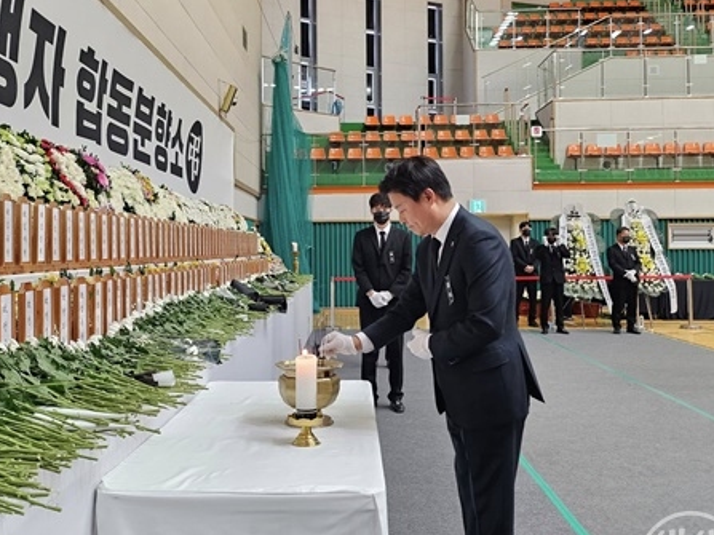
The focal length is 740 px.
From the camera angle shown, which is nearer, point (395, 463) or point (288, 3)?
point (395, 463)

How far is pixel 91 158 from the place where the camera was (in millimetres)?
2893

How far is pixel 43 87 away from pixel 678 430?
3849 mm

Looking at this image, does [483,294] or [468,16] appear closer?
[483,294]

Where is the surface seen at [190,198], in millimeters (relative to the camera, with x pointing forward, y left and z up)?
(6018, 1372, 568)

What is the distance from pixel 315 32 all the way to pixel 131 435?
14962mm

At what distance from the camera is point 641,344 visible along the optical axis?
833 centimetres

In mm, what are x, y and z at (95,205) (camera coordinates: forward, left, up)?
(2729, 985, 234)

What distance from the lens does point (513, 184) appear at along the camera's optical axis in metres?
12.8

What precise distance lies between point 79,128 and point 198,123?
3.05m

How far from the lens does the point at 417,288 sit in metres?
2.34

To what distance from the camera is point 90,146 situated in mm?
3725

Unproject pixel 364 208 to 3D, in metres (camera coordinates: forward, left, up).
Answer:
(13.08, -0.14, 1.06)

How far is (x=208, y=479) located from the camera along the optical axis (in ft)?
4.74

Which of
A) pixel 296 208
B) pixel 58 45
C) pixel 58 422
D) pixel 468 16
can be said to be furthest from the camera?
pixel 468 16

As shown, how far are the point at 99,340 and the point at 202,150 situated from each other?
186 inches

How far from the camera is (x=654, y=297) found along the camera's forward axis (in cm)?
1104

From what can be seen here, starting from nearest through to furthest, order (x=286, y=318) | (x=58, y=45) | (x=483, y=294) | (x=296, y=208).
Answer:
(x=483, y=294) → (x=58, y=45) → (x=286, y=318) → (x=296, y=208)

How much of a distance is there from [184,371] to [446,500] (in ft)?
5.20

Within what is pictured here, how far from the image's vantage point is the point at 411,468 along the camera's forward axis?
3.63 meters

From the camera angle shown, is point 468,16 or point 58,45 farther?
point 468,16

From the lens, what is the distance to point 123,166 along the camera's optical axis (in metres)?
3.88

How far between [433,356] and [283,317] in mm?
3310
